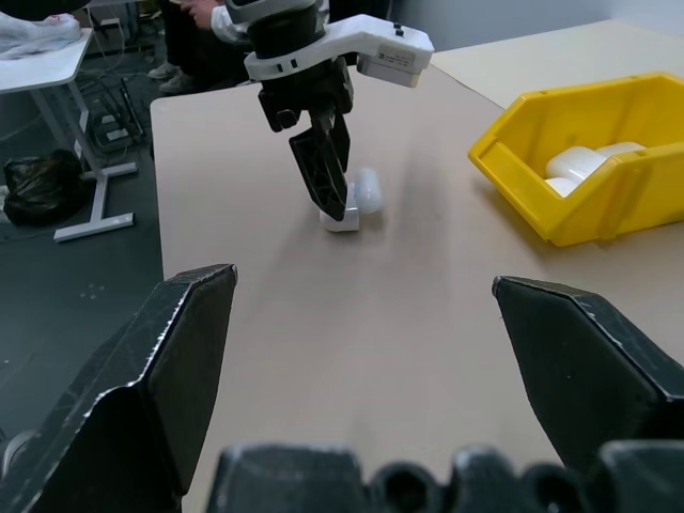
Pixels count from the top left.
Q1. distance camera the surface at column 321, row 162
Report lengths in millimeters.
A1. Roughly 276 mm.

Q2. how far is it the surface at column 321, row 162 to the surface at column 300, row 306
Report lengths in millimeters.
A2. Roughly 94 mm.

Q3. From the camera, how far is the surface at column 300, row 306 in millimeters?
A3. Roughly 274 mm.

